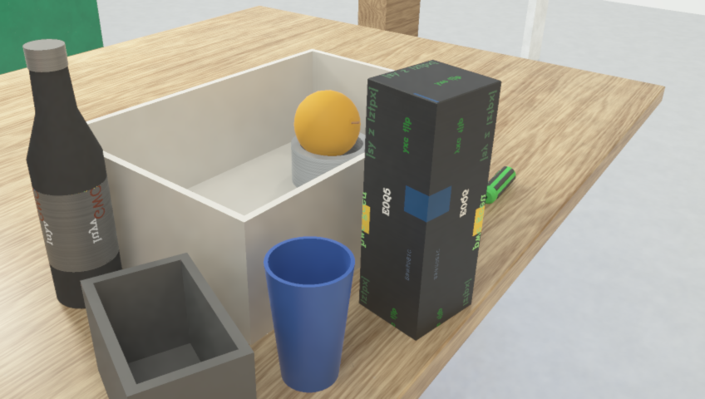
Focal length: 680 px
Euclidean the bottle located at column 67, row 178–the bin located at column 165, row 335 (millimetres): 149
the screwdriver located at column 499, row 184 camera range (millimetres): 804
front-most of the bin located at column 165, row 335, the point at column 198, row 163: bin located at column 165, row 335
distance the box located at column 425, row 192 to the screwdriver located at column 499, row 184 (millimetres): 309
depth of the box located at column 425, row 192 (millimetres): 518
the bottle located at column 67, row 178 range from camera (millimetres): 551
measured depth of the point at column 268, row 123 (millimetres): 889
